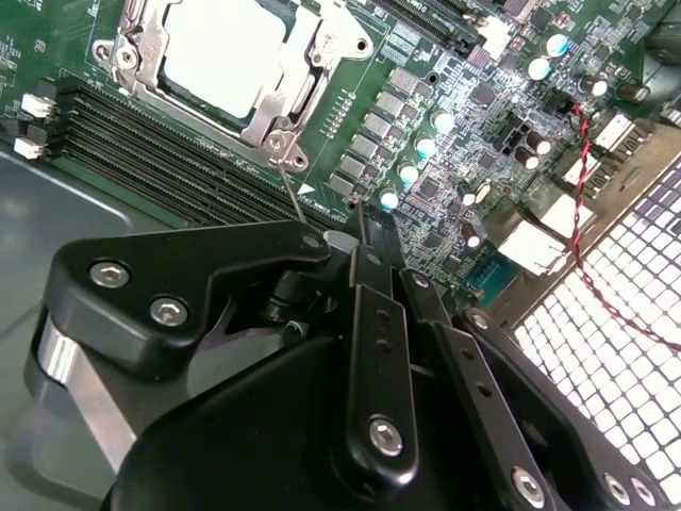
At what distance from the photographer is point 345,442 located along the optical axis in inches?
2.39

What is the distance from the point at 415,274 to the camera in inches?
5.01

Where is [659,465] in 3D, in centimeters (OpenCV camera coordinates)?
(8.5, 5.6, 11.0)

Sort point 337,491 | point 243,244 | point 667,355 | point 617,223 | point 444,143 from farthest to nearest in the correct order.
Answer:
point 444,143 > point 617,223 > point 667,355 > point 243,244 > point 337,491

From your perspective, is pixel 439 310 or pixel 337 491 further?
pixel 439 310

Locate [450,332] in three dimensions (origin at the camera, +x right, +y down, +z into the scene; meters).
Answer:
(0.026, 0.019, 0.099)

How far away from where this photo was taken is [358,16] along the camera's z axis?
16.6 cm

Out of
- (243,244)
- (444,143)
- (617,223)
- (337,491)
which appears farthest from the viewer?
(444,143)

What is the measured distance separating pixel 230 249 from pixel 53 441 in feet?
0.264

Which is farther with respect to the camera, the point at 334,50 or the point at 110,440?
the point at 334,50

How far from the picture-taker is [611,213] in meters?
0.165

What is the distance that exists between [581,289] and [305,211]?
124 millimetres

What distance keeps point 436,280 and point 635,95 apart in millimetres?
116

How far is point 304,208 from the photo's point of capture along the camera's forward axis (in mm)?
206

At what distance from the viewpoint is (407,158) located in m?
0.191

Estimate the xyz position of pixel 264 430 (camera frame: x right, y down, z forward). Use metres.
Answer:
(-0.011, 0.027, 0.063)

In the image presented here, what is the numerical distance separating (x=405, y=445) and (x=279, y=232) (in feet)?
0.204

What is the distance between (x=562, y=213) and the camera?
17.0 cm

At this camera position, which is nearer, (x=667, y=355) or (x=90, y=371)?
(x=90, y=371)

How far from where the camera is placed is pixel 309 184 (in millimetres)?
201

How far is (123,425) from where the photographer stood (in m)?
0.063

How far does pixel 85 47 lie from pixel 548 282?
223 mm

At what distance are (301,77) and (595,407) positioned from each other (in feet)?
0.528
